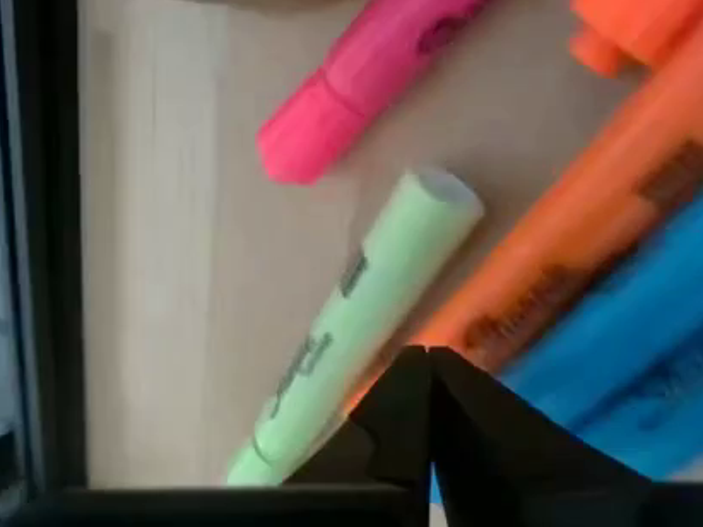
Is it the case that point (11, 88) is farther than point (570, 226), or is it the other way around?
point (11, 88)

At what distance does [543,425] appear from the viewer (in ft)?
0.23

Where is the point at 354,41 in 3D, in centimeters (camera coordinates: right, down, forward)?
(0.1, -4.3, 10.8)

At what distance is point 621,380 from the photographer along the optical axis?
0.307ft

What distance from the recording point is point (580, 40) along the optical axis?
94 millimetres

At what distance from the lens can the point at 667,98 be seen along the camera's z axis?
8.2 cm

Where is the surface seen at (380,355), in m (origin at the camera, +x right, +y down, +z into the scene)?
(0.007, 0.022, 0.135)

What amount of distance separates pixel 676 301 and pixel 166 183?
0.14 meters

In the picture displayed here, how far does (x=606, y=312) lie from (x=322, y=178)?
72mm

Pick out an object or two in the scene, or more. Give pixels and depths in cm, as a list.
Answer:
- pink marker [373,59]: 10.8 cm
- pale green marker [348,322]: 12.4 cm
- orange marker [621,213]: 8.9 cm

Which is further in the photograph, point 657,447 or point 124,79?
point 124,79

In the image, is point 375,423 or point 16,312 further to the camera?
point 16,312

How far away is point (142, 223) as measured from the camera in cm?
17.8

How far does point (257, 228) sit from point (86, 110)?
77 mm

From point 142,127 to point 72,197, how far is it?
0.05m

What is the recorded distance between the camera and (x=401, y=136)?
12.1cm

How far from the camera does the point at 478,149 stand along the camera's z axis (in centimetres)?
11.3

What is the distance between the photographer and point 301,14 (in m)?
0.13
